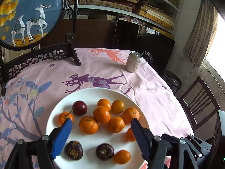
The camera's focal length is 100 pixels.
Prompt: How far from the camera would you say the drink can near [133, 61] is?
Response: 15.3 in.

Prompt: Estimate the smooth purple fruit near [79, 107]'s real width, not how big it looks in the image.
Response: 1.5 in.

